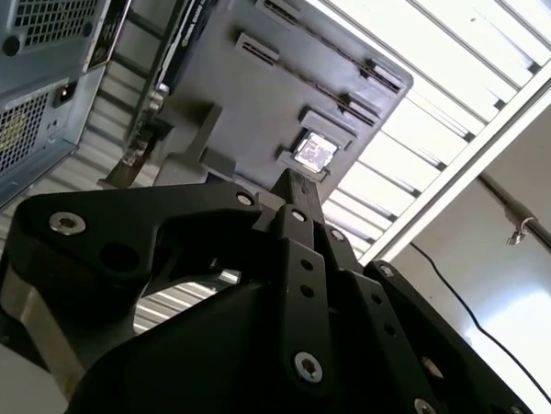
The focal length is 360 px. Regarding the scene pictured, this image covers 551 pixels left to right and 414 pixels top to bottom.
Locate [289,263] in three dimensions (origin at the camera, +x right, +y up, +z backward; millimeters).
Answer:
(3, -14, -88)

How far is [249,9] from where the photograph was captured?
0.983ft

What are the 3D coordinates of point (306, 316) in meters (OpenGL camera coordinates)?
(0.006, -0.022, -0.073)

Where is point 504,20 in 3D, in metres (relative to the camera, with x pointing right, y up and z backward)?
(0.199, 0.162, -0.308)

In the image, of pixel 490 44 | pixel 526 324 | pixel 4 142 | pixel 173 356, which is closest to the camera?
pixel 173 356

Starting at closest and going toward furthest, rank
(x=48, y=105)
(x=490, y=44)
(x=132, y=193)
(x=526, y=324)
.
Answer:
1. (x=132, y=193)
2. (x=48, y=105)
3. (x=490, y=44)
4. (x=526, y=324)

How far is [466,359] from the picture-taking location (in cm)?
8.7

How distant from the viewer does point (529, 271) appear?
59.76 inches

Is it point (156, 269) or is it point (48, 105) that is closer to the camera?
point (156, 269)

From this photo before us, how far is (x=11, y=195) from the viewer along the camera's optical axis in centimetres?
28.1

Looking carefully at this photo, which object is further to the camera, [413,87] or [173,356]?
[413,87]

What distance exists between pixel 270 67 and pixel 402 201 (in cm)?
21.1

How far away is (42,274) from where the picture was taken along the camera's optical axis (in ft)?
0.219

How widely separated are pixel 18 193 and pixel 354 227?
0.331 metres

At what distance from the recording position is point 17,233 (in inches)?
2.61

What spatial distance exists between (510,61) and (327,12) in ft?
0.575

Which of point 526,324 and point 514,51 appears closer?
point 514,51

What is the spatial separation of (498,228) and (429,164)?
4.052ft

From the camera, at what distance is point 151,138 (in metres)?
0.327

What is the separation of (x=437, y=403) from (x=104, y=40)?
0.326 m

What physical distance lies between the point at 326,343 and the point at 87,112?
0.356 meters

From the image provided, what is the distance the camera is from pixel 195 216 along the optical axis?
9.3 cm

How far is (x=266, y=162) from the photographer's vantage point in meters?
0.375
